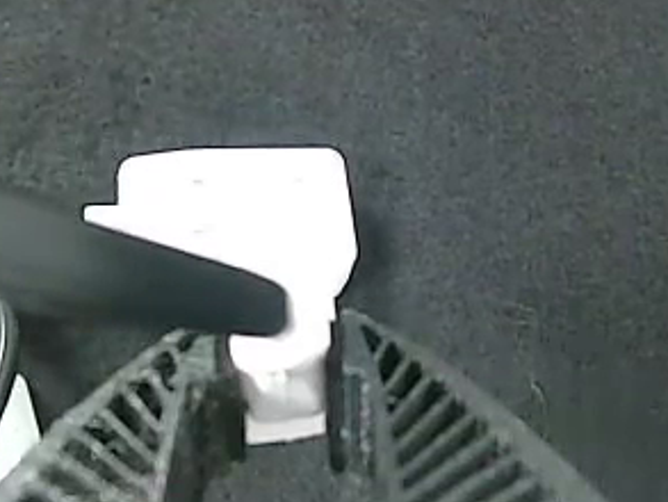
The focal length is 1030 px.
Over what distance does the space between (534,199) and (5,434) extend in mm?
123

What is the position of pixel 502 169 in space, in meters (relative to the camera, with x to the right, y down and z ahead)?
(0.039, -0.019, 0.239)

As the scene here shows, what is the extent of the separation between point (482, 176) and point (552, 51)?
0.128ft

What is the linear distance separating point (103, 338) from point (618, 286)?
0.372ft

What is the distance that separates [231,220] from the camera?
20.9 cm

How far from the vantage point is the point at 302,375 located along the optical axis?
12.9 centimetres

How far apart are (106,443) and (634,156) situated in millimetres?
163

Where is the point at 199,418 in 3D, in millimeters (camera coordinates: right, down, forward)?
(-15, 19, 119)

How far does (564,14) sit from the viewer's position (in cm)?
25.5

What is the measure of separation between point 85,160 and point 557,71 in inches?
4.53

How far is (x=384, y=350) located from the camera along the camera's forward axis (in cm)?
12.5

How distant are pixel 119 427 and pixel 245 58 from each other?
0.159 metres

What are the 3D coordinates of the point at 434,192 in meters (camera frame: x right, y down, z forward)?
(0.023, -0.013, 0.237)

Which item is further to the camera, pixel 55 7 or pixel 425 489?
pixel 55 7

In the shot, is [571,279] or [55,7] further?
[55,7]

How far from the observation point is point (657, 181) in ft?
0.772

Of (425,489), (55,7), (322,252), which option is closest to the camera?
(425,489)

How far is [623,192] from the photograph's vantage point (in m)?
0.235

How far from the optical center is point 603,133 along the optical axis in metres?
0.241

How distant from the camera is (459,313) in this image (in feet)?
0.742

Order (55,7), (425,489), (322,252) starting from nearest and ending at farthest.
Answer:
(425,489), (322,252), (55,7)

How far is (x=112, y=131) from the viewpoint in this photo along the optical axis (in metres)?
0.249
